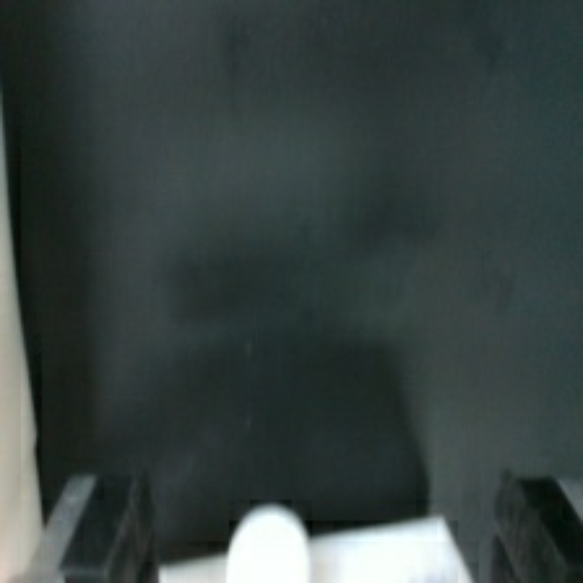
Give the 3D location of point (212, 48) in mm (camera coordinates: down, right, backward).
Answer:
(-31, -19, -96)

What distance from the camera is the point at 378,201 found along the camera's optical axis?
109mm

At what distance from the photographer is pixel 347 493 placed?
0.123 m

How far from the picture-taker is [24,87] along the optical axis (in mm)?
90

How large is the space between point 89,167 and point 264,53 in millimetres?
43

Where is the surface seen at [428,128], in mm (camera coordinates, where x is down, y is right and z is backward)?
(-23, 35, -108)

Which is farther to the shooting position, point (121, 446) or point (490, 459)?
point (490, 459)

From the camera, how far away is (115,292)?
0.332 feet

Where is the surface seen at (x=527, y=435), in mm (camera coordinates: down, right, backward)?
(27, 74, -132)

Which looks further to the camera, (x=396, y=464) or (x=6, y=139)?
(x=396, y=464)

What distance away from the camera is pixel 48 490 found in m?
0.107

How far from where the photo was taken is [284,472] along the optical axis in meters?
0.118

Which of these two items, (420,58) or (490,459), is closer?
(420,58)

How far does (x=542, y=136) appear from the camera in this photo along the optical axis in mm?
115

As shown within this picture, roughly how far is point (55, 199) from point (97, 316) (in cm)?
1.8

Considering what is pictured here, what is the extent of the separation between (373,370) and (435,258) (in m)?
0.025

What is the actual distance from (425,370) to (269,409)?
0.046 m

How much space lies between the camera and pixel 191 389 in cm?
10.9

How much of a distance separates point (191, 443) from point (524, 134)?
103 mm

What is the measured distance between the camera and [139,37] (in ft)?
0.304

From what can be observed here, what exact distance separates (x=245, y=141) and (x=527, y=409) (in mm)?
99
